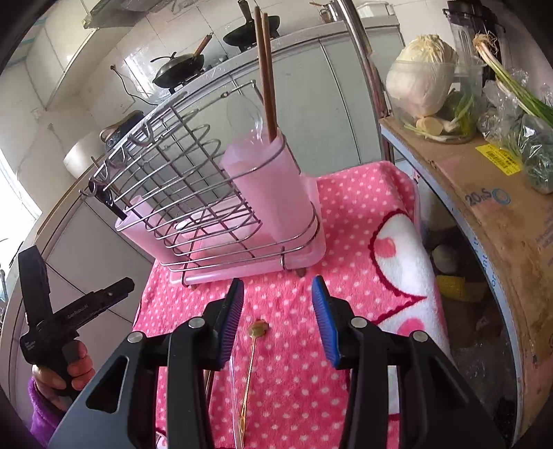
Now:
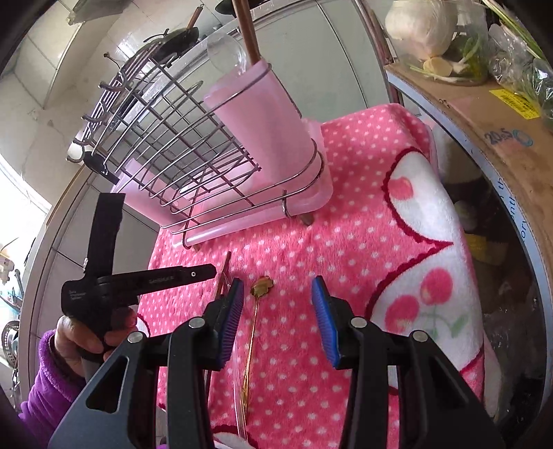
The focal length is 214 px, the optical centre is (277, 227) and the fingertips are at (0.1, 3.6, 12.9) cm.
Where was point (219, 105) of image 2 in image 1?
[238, 176]
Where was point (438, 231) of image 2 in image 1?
[414, 286]
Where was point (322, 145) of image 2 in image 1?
[317, 202]
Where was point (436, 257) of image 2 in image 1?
[411, 309]
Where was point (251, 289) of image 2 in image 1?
[249, 331]
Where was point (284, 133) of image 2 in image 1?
[289, 201]
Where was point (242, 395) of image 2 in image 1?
[240, 421]
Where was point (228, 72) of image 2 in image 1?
[242, 134]
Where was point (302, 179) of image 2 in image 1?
[300, 239]
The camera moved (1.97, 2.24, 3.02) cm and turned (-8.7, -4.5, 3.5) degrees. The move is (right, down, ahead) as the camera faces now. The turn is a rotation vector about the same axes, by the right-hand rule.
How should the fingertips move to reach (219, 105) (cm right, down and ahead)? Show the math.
Same point in image 1: (238, 176)
Lens distortion: too large to triangulate
Depth ≈ 13.1 cm
Right of the camera ≈ -4.1 cm
Down from the camera ≈ -8.8 cm
From the fingertips = (right, down, depth) - fingertips = (-4.1, -8.8, 13.1) - (0.1, 3.6, 12.9) = (-4.2, -12.4, 0.2) cm
If I closed now, would that point be between the fingertips? no
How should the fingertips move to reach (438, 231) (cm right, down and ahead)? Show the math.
Same point in image 1: (414, 286)
Lens distortion: too large to triangulate
Depth ≈ 14.8 cm
Right of the camera ≈ 14.1 cm
Down from the camera ≈ 0.3 cm
From the fingertips = (right, down, depth) - fingertips = (14.1, 0.3, 14.8) - (0.1, 3.6, 12.9) = (14.0, -3.3, 1.9) cm
If I closed now, would that point be between the fingertips? no
